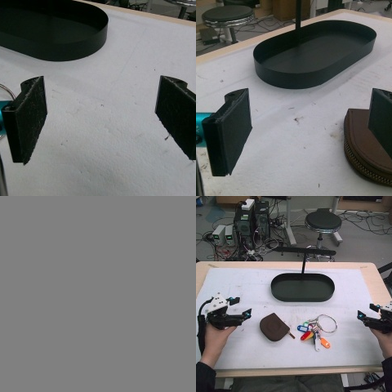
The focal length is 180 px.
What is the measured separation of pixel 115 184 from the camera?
14.8 cm

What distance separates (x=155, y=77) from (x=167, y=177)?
13.0 centimetres

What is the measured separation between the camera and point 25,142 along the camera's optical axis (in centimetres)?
7.7

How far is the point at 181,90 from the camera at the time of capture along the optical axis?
3.55 inches

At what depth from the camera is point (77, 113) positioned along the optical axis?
0.639 feet

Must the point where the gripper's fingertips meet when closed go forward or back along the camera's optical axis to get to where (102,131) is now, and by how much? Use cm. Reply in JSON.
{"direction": "forward", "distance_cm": 6.9}

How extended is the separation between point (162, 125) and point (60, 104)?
0.370 feet

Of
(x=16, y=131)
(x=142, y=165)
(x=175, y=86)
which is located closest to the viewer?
(x=16, y=131)

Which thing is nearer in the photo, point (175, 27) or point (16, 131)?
point (16, 131)

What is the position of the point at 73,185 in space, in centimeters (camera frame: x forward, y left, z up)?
(14.5, 2.1, -7.2)

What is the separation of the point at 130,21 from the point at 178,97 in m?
0.304

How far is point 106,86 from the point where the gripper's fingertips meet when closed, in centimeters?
11.5

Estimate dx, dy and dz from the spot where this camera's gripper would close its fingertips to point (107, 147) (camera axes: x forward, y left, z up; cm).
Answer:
(5.7, -0.7, -4.1)

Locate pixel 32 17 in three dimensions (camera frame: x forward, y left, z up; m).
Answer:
(0.354, 0.135, 0.165)

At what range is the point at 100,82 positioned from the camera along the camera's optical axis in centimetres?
23.2

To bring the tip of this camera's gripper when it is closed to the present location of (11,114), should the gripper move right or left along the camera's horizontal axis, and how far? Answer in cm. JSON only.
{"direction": "left", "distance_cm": 3.6}

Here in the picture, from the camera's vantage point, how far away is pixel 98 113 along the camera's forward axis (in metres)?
0.196

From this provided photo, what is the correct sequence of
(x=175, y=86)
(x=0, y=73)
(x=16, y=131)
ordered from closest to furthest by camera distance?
(x=16, y=131) → (x=175, y=86) → (x=0, y=73)

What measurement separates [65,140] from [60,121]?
2.4cm

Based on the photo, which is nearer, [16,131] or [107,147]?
[16,131]

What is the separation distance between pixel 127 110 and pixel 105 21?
0.587 ft

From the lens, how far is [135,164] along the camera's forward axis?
0.160 m

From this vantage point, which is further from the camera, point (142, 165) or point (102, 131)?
point (102, 131)

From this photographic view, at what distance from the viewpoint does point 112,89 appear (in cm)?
22.3

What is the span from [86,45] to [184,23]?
0.813 feet

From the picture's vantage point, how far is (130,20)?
36.1 centimetres

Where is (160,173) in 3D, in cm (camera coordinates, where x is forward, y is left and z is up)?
(15.6, -5.4, -6.5)
